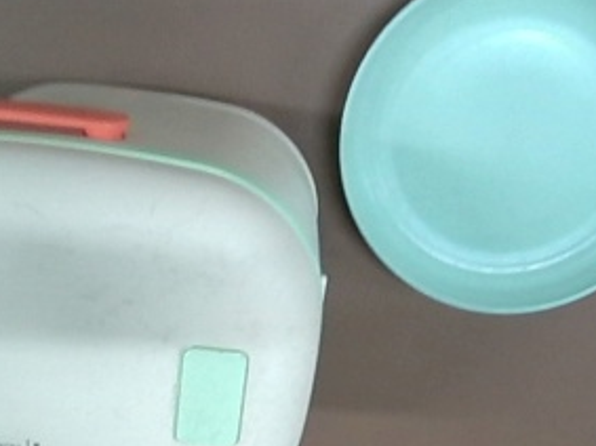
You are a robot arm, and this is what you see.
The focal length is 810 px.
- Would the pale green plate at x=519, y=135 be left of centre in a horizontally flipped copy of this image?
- yes
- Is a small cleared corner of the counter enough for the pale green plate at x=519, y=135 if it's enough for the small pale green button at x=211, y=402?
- no
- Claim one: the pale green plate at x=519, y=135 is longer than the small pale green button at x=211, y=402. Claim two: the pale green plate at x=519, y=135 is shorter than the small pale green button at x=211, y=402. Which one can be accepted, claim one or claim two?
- claim one
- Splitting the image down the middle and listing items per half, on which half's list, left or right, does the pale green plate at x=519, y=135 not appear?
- left
